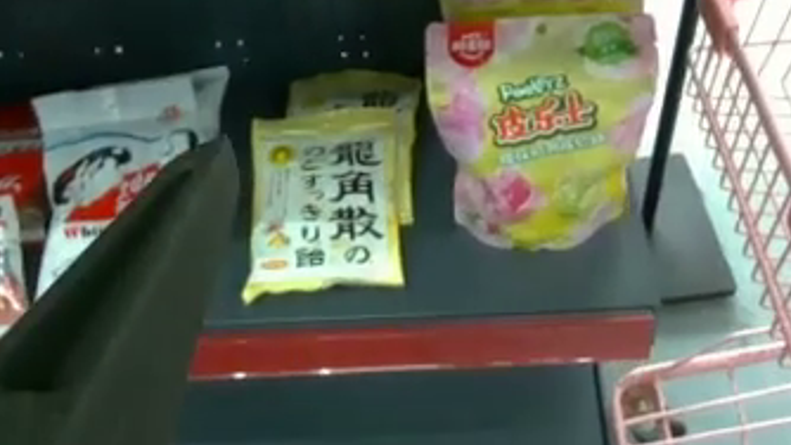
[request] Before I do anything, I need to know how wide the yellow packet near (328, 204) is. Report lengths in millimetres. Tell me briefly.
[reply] The yellow packet near (328, 204) measures 122mm across.
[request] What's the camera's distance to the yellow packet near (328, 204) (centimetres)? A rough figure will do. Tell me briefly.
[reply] The yellow packet near (328, 204) is at a depth of 67cm.
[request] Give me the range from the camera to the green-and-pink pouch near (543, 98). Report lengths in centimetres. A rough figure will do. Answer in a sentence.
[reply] The camera sees the green-and-pink pouch near (543, 98) at a depth of 58cm.
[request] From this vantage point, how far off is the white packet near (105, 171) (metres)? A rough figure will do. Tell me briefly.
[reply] The white packet near (105, 171) is at a depth of 0.68m.
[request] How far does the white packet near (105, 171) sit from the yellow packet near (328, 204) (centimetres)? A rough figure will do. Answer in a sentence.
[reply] In the real scene, the yellow packet near (328, 204) and the white packet near (105, 171) are separated by 20cm, point to point.
